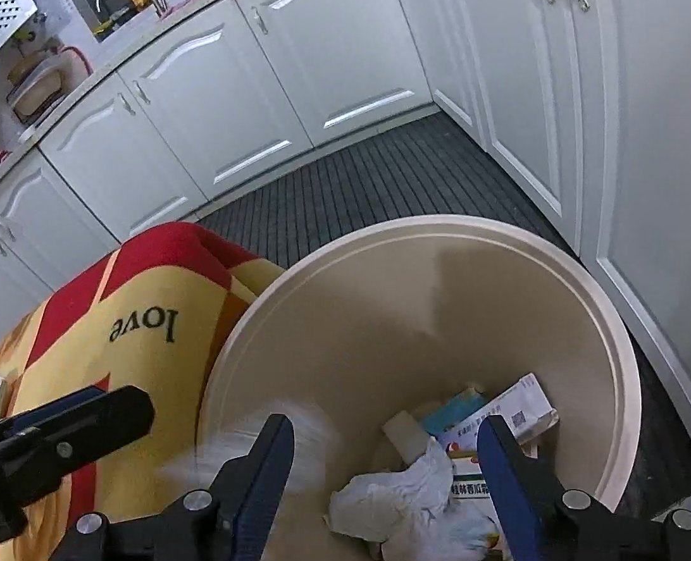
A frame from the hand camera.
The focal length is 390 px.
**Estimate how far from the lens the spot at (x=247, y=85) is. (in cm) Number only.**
116.9

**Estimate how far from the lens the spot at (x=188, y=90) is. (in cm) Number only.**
113.6

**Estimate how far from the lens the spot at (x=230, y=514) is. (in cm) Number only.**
7.0

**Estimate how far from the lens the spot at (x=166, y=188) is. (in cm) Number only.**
137.5

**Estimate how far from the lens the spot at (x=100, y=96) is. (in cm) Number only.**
105.8

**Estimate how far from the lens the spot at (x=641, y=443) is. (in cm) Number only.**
41.3

